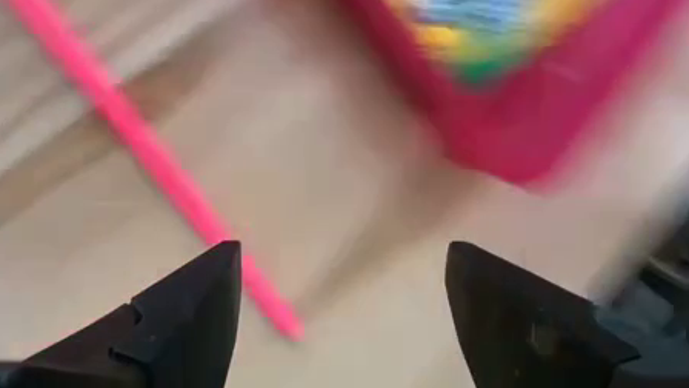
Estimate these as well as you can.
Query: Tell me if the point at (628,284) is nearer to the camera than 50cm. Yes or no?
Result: yes
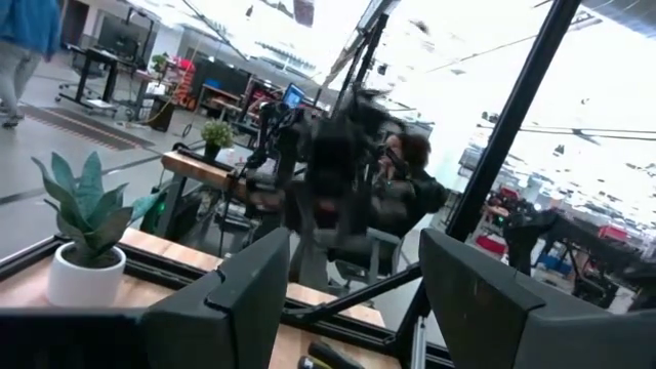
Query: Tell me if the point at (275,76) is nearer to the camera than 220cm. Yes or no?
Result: no
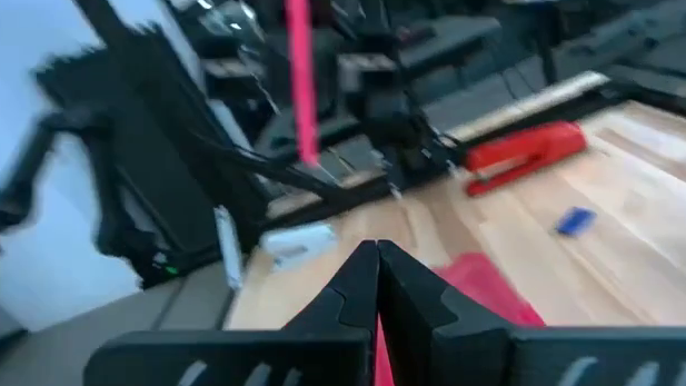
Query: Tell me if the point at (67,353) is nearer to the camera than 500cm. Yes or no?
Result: yes
